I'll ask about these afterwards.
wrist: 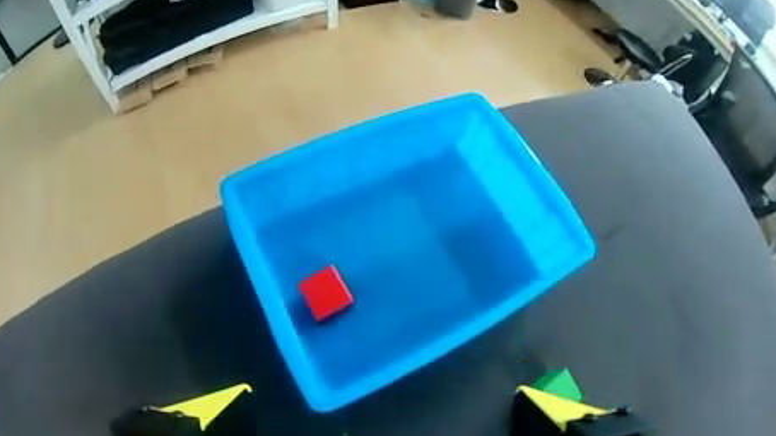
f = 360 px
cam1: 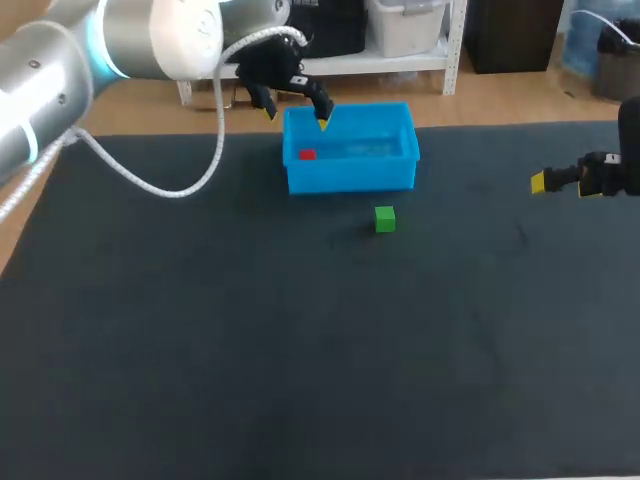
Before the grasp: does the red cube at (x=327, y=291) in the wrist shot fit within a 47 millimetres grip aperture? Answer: Yes.
